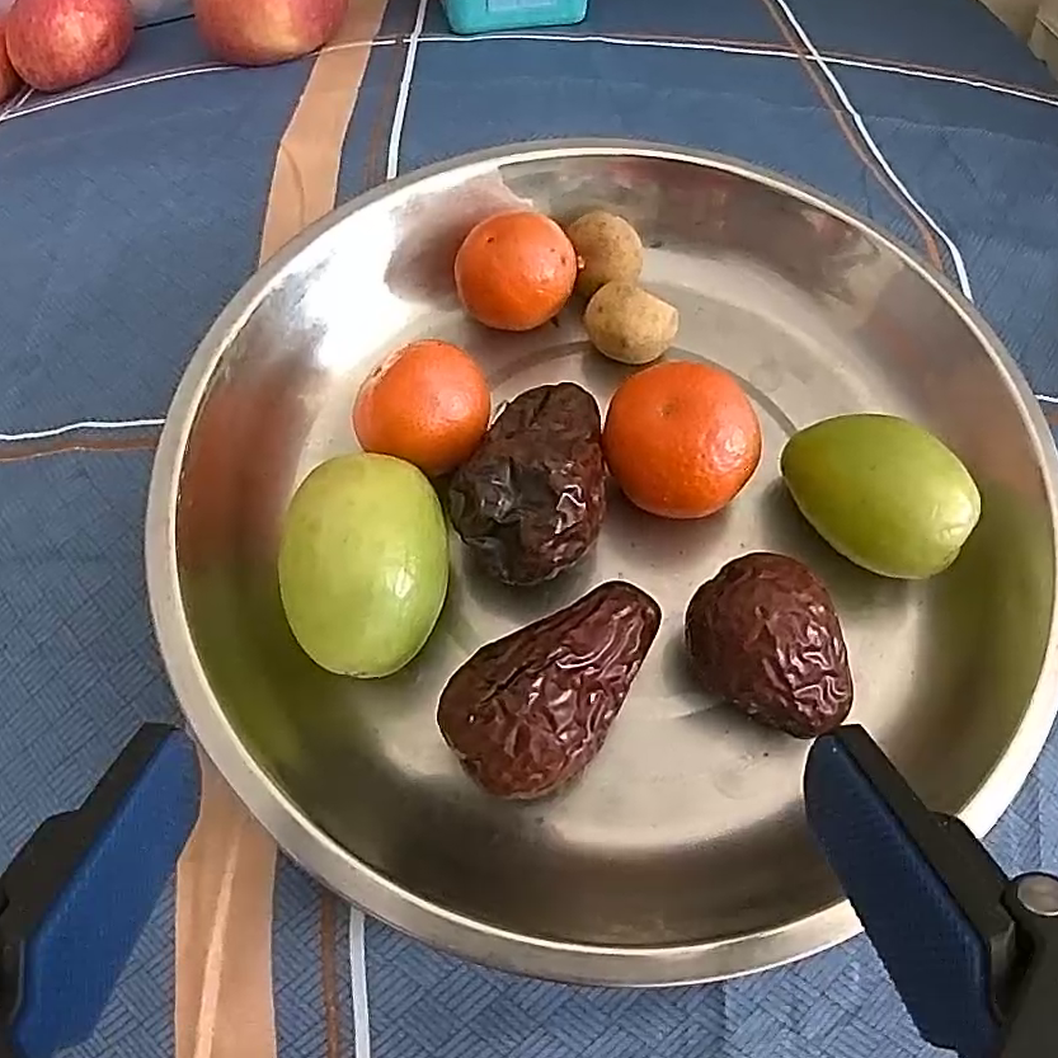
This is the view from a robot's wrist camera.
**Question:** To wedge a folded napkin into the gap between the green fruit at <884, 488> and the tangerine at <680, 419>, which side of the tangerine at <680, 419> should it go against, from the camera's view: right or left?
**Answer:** right

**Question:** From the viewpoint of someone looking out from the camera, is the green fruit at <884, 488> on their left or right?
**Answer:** right

